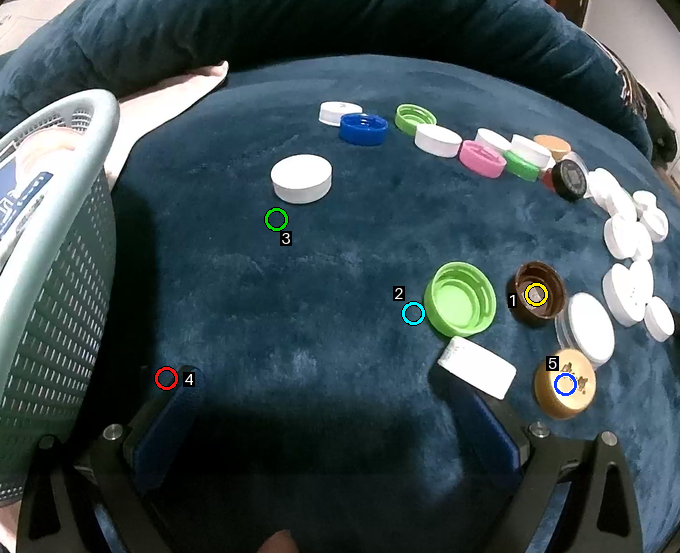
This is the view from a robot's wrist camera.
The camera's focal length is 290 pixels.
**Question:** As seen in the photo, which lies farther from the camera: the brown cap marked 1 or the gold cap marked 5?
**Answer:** The brown cap.

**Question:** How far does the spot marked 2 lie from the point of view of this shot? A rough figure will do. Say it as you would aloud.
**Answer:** Four inches.

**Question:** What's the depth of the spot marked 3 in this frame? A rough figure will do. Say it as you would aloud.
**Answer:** Five inches.

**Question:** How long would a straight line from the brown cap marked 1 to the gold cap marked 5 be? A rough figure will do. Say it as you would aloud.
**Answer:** Two inches.

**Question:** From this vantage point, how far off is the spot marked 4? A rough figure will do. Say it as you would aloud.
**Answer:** Three inches.

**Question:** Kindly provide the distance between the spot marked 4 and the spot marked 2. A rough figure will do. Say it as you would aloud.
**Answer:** Four inches.

